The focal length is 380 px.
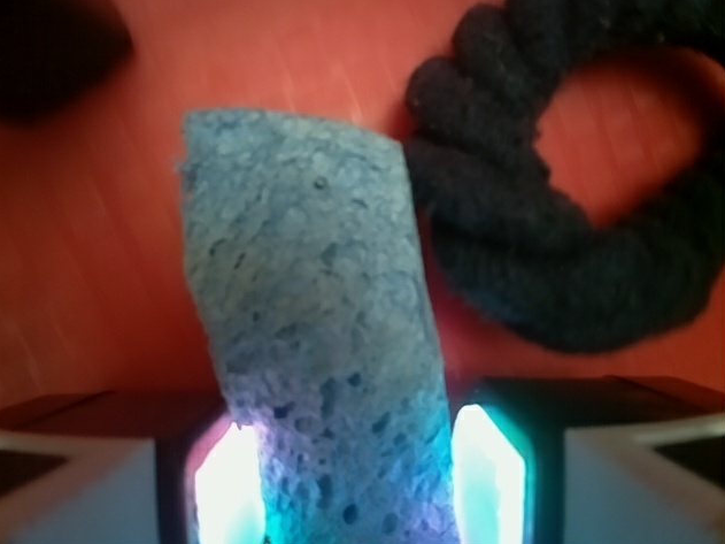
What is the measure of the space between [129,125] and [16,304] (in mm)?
38

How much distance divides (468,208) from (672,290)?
3.3 centimetres

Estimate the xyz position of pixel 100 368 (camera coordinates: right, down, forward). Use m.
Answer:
(-0.046, 0.017, 0.063)

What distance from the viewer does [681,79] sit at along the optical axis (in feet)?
0.216

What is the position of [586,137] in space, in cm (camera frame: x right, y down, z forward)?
(3.8, -2.3, 6.4)

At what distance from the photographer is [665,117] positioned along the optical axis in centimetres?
6.6

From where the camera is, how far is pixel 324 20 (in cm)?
5.8

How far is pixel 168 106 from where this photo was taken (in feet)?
0.195

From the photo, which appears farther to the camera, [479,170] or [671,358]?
[671,358]

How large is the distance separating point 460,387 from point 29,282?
0.080 meters

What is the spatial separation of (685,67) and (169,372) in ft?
0.363

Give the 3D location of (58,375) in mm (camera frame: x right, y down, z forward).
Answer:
(-55, 19, 62)

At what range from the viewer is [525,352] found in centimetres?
7.1

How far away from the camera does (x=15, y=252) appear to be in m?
0.059

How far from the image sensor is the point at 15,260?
0.195 ft

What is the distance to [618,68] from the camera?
6.4 centimetres

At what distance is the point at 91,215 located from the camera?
60 mm

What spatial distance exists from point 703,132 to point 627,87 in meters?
0.020

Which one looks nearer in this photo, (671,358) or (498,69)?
(498,69)

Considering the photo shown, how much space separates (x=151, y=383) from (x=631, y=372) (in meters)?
0.092
